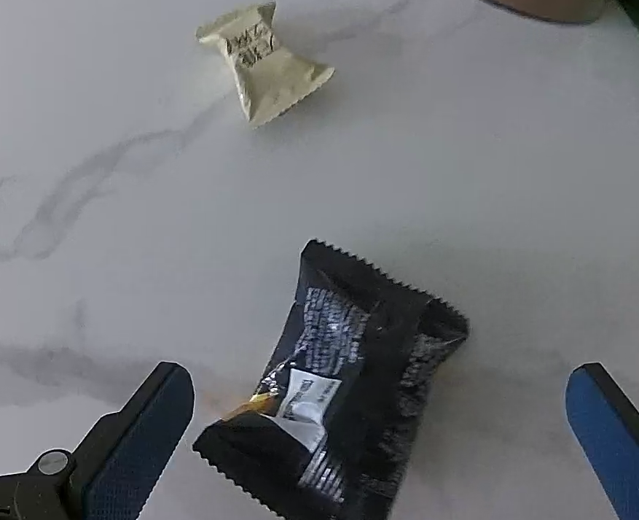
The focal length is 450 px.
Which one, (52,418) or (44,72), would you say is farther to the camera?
(44,72)

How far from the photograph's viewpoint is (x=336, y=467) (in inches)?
4.43

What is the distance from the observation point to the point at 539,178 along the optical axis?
170 mm

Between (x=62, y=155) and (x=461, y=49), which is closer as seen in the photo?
(x=62, y=155)

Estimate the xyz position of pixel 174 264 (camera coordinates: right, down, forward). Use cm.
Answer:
(-5.1, 0.2, 15.2)

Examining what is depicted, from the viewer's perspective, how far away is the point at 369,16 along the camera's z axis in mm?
196

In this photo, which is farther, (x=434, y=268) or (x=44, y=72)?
(x=44, y=72)

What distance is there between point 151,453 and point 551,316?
140 mm

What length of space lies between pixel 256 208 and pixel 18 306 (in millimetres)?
102

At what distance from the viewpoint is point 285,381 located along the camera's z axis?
0.13 metres

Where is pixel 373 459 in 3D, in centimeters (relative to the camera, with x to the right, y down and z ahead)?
(1.4, 5.5, 11.4)

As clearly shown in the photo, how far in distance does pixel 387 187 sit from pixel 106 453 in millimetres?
130

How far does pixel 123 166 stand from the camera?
16.4cm

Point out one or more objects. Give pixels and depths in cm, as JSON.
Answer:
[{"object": "table", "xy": [484, 199], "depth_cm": 16.5}, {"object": "beige packet", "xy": [265, 64], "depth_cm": 16.3}, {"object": "black packet", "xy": [342, 403], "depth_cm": 11.6}]

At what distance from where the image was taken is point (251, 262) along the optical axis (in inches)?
6.03

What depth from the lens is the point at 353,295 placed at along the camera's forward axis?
0.431ft

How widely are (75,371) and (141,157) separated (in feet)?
0.28

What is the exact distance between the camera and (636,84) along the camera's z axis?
19.5 centimetres
